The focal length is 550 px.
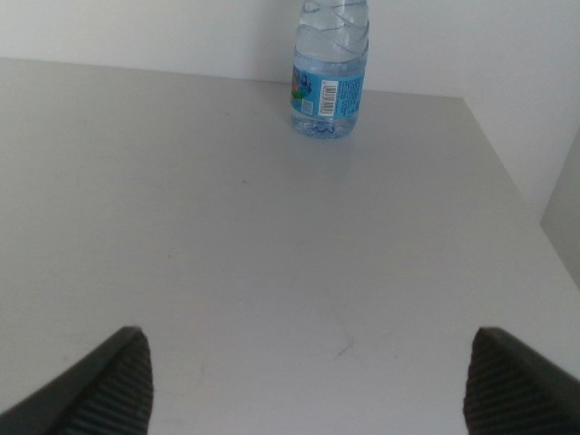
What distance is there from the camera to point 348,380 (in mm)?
299

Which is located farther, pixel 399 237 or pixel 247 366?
pixel 399 237

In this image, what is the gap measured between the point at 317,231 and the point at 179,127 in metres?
0.194

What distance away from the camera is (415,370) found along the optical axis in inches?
12.15

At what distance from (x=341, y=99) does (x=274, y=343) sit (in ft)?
0.844

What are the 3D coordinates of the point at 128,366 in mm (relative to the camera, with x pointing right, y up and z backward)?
(-30, -27, -100)

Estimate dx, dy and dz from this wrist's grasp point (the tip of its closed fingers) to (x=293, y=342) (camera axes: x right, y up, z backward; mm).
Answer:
(-3, -41, -199)

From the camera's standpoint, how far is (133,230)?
0.389 meters

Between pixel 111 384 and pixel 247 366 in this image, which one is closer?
pixel 111 384

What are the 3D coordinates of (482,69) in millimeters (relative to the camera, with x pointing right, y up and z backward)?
(218, 167, -624)

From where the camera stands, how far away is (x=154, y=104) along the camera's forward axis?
0.557m

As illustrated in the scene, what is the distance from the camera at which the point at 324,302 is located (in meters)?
0.347

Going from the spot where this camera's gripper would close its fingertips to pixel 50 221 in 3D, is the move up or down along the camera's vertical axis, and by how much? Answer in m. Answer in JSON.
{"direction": "up", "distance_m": 0.028}

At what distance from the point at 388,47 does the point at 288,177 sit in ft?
0.774

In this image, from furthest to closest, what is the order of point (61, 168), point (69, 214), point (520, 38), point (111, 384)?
point (520, 38), point (61, 168), point (69, 214), point (111, 384)

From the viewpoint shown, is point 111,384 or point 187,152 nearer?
point 111,384

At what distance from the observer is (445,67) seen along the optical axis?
622mm

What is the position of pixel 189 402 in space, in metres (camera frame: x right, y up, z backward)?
(-0.051, -0.094, -0.278)

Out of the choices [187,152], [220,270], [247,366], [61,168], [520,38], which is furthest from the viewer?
[520,38]

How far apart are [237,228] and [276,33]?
29.4cm

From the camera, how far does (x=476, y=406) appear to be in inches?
4.49

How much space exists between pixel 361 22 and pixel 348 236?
0.644 ft

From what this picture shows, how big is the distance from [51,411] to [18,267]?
30.0 centimetres

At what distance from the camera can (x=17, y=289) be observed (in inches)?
13.02

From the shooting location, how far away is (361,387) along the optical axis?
0.296 metres

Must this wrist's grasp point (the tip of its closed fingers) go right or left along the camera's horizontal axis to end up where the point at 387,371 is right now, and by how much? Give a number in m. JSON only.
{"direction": "right", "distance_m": 0.049}

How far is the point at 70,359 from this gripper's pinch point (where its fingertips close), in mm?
218
